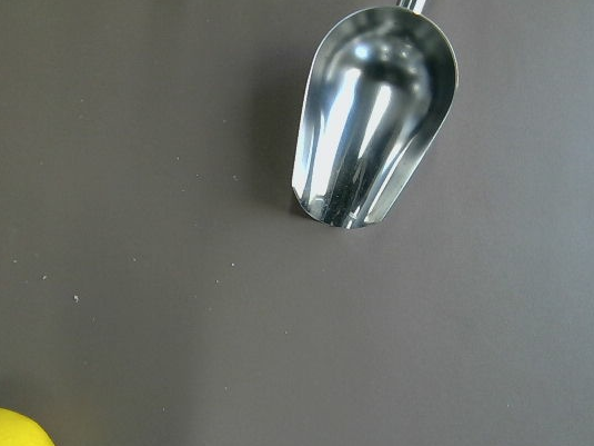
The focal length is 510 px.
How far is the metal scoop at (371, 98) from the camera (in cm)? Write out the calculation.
Physical size ≈ 9.4 cm
Edges: (308, 79), (442, 120)
Size in pixels = √((442 − 308)² + (120 − 79)²) = 140 px
Distance = focal length × physical size ÷ size in pixels = 510 × 9.4 ÷ 140 = 34.2 cm
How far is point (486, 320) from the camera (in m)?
0.37
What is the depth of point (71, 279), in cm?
36.6
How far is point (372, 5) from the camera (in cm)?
38.6
